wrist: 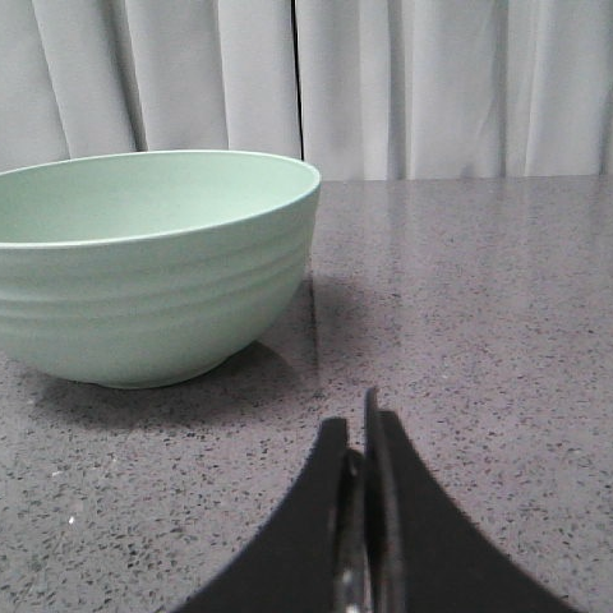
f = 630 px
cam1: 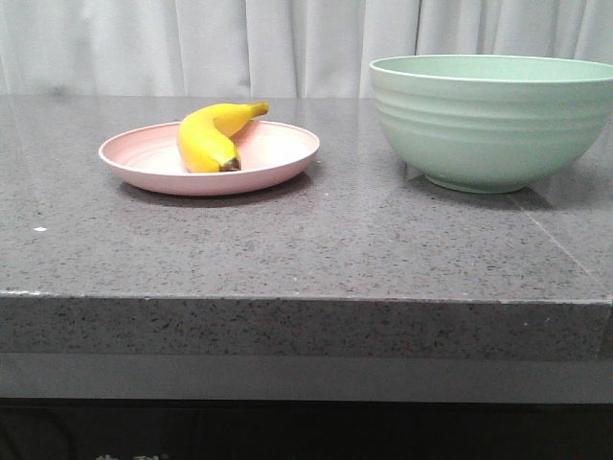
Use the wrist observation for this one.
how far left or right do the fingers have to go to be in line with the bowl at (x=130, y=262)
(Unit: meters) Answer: The lateral shift required before the jaws line up with the bowl at (x=130, y=262) is 0.089m left.
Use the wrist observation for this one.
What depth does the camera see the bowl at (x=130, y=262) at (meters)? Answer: The bowl at (x=130, y=262) sits 0.245m from the camera.
